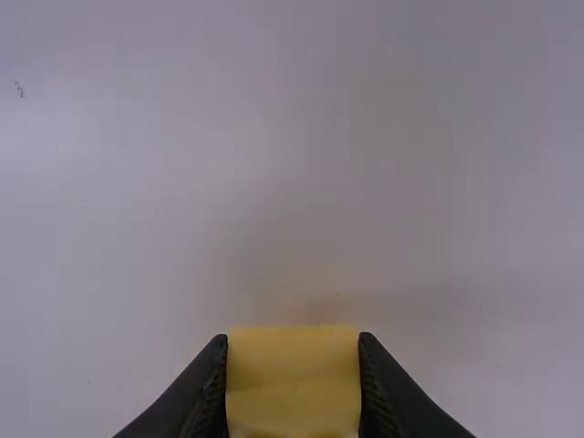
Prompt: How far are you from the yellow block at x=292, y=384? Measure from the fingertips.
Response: 0.013 m.

